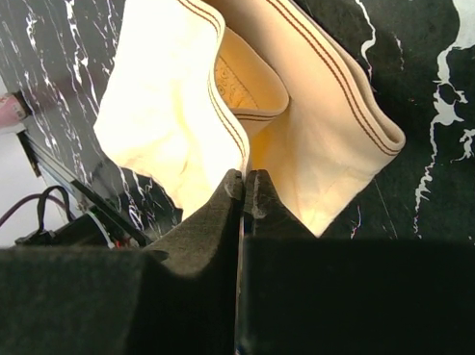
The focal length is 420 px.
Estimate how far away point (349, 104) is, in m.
0.156
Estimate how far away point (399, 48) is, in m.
0.145
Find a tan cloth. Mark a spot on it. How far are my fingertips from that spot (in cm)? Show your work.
Where the fingertips would meet: pixel (246, 177), depth ≈ 14.9 cm
Tan cloth: pixel (241, 94), depth ≈ 19.1 cm
Ahead = object depth - fingertip depth = 19.1 - 14.9 = 4.2 cm
Right of the fingertips ≈ -0.5 cm
Down from the fingertips ≈ -3.3 cm
Distance = √(ahead² + right² + down²) = √(4.2² + (-0.5)² + (-3.3)²) = 5.4 cm
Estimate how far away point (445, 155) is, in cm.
15.0
